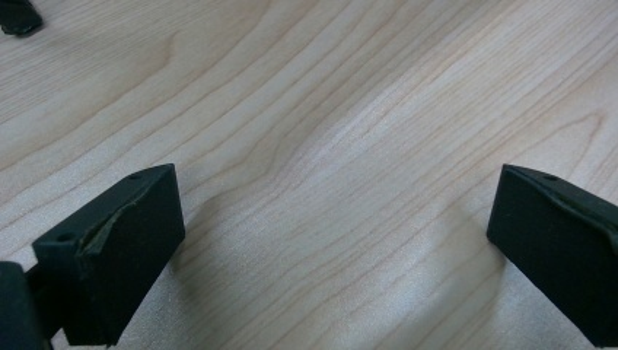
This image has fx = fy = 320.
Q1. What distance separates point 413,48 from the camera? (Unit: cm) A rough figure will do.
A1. 14 cm

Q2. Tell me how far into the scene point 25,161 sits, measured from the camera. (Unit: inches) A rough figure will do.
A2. 5 in

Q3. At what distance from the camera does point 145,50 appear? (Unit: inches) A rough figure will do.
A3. 5 in

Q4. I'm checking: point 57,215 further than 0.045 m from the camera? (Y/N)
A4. Y

